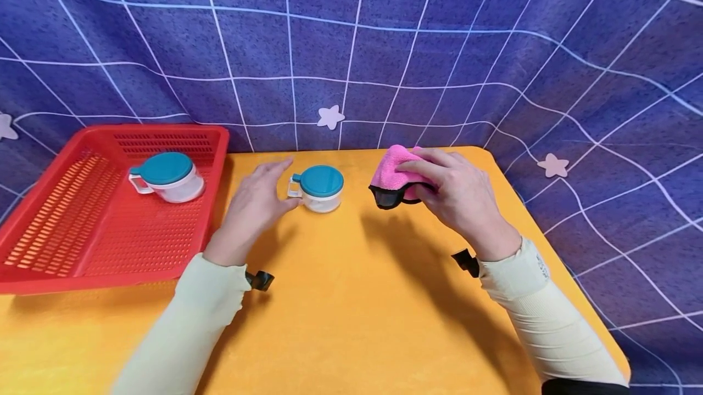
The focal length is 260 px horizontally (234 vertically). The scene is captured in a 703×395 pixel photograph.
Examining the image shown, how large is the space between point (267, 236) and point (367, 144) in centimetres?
34.9

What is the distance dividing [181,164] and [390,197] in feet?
1.281

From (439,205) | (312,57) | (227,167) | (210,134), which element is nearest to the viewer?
(439,205)

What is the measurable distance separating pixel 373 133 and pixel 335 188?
0.233 metres

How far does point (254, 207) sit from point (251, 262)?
0.173 metres

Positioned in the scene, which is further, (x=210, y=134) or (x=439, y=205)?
(x=210, y=134)

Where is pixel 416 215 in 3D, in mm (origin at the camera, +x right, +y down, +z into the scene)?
(127, 45, 574)

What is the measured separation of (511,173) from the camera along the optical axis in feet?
2.234

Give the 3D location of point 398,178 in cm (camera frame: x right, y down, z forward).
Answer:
(5.6, -2.8, 36.4)

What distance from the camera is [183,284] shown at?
1.001ft

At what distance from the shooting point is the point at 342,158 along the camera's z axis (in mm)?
655

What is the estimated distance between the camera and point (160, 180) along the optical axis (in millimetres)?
468

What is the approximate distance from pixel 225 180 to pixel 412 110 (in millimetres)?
454

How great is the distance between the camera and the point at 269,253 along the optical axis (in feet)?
1.585

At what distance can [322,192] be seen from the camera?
1.591ft

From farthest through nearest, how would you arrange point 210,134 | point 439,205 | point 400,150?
point 210,134, point 400,150, point 439,205

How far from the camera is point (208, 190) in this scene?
43.4cm

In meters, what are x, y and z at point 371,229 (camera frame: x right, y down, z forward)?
(0.028, 0.073, 0.539)

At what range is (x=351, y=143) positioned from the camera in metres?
0.664

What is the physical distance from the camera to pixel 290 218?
0.530 metres

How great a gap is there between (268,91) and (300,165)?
0.190 metres

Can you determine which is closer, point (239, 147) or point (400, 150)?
point (400, 150)

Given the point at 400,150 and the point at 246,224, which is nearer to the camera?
the point at 246,224
